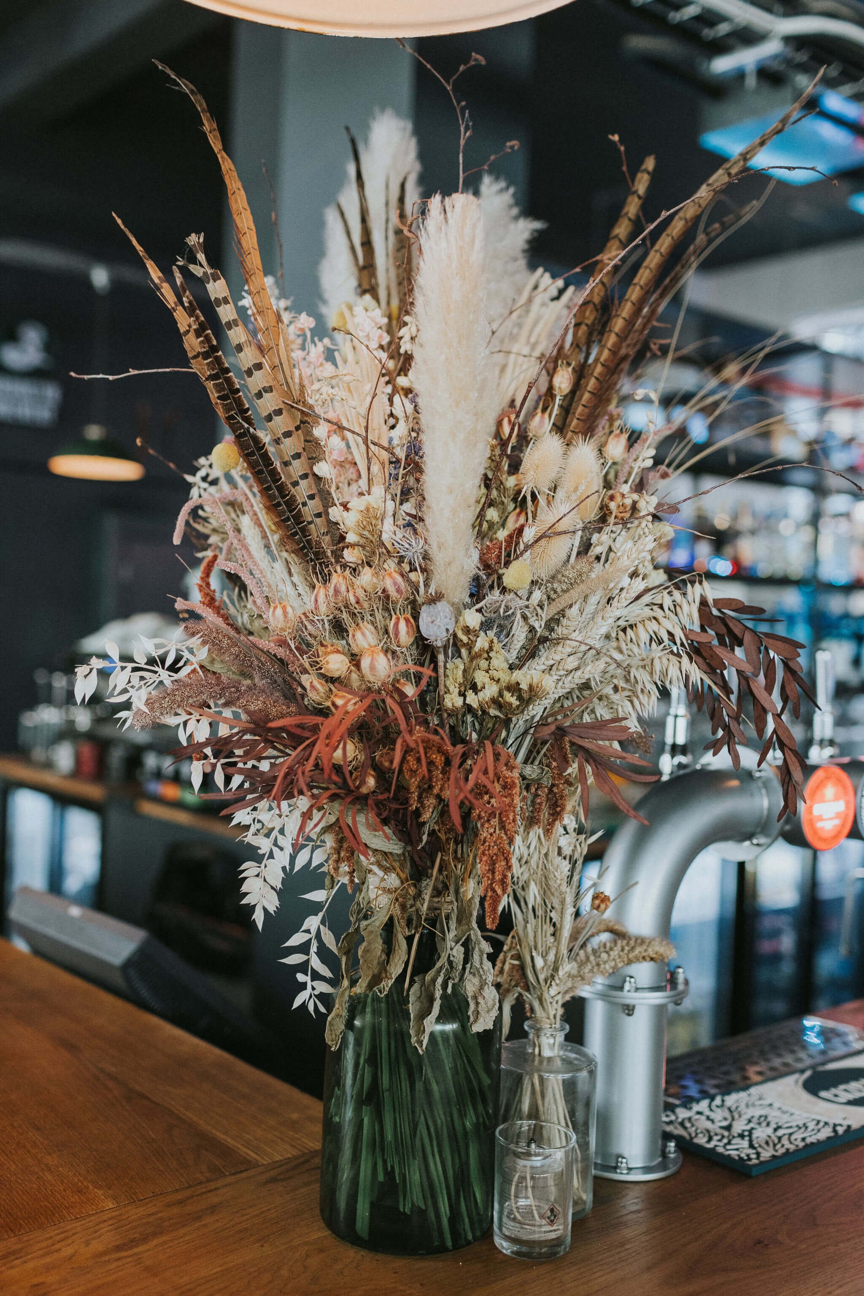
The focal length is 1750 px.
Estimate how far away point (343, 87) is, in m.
2.339
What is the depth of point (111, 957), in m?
2.047
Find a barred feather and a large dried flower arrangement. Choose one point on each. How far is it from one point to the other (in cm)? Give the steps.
Barred feather: pixel (270, 409), depth ~ 140.5 cm
Large dried flower arrangement: pixel (443, 587), depth ~ 134.5 cm
Offset across the image ~ 20.1 cm
Depth offset = 140.5 - 134.5 = 6.0 cm
Straight-line distance = sqrt(offset across the image**2 + depth offset**2) = sqrt(20.1**2 + 6.0**2) = 21.0 cm
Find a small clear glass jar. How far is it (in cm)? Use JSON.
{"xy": [553, 1095], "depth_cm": 147.3}
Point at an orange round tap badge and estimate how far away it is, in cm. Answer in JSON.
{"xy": [828, 808], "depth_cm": 178.5}
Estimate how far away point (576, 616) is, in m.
1.391
